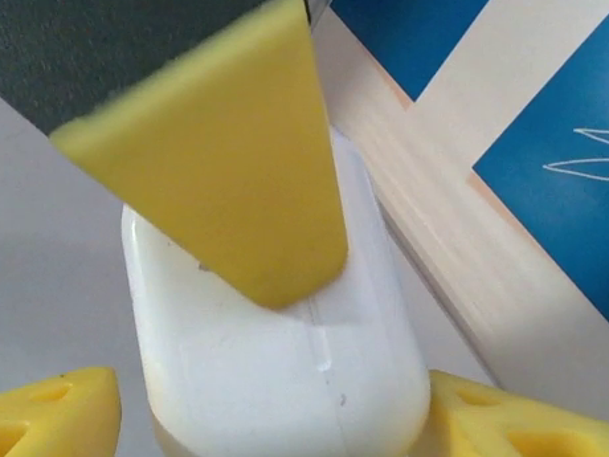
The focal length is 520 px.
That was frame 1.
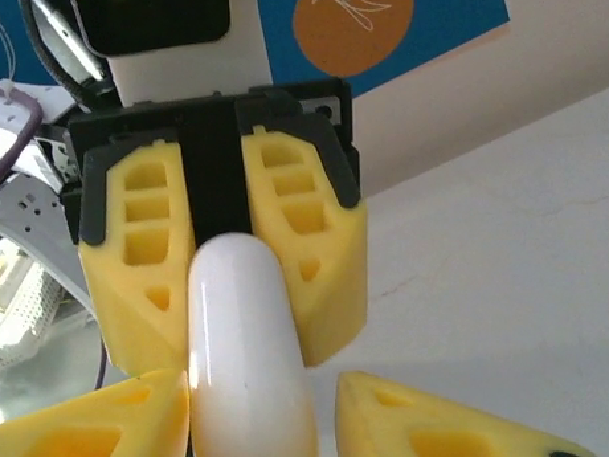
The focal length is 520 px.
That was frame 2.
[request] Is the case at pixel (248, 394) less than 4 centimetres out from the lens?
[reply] no
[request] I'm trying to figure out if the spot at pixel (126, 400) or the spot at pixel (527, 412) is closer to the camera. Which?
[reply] the spot at pixel (126, 400)
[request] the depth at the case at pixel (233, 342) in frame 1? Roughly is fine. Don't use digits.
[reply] eight centimetres
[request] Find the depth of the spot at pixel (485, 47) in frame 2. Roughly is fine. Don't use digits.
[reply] seventy-four centimetres
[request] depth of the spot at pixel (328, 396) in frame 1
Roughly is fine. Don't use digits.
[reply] eight centimetres
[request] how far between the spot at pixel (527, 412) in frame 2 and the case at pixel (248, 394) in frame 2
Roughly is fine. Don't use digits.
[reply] forty-four centimetres
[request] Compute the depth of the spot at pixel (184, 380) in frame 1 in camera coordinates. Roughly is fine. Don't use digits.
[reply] eight centimetres
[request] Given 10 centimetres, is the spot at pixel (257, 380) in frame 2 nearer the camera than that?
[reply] yes
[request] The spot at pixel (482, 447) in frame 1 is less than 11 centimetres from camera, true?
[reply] yes
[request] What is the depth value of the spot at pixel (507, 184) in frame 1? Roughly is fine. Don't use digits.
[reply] sixty centimetres
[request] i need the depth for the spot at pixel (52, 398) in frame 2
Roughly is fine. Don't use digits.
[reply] seventy-five centimetres
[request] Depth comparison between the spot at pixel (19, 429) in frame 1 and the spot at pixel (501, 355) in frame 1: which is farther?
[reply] the spot at pixel (501, 355) in frame 1
